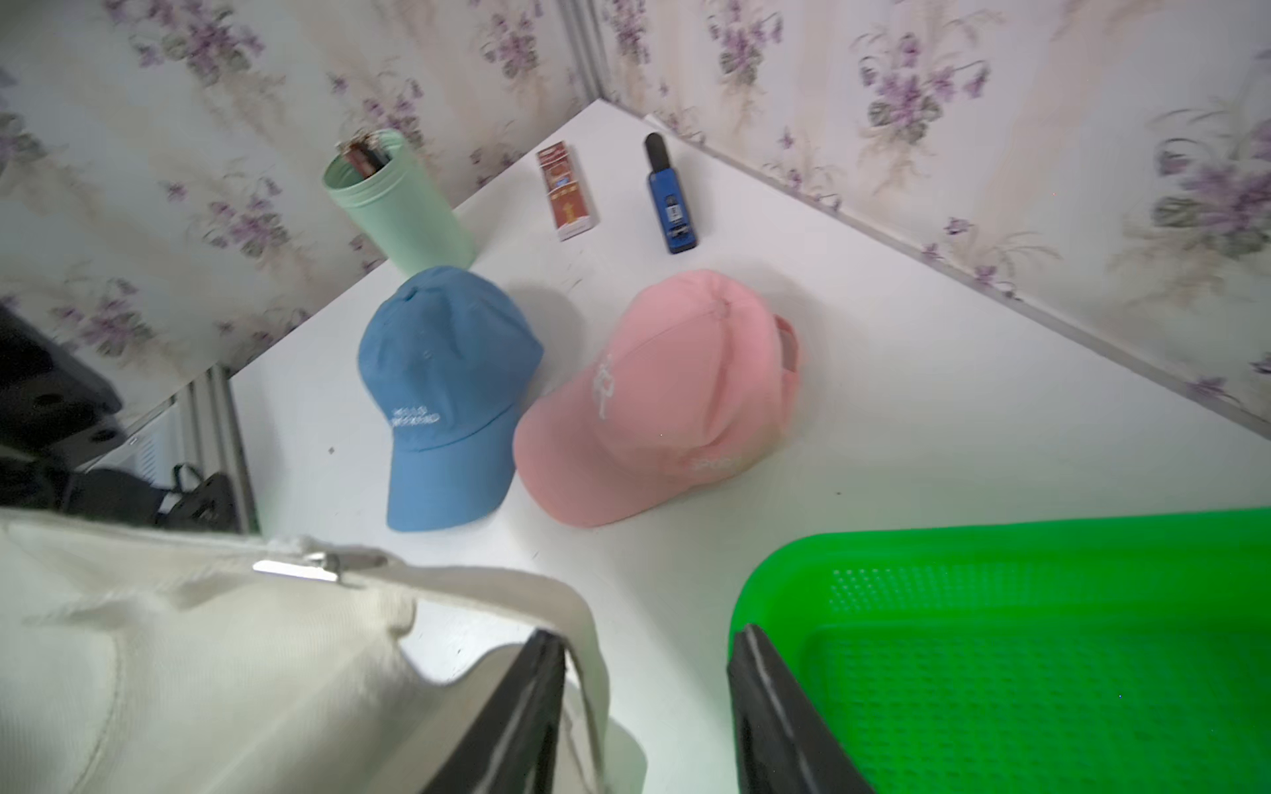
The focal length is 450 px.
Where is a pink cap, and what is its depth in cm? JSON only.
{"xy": [660, 405], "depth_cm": 35.0}
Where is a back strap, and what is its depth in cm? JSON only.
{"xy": [584, 619], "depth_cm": 11.1}
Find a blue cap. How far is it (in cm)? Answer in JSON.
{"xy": [441, 384], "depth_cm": 41.5}
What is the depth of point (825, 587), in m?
0.282
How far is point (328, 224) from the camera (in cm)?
67.0
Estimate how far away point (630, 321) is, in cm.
37.8
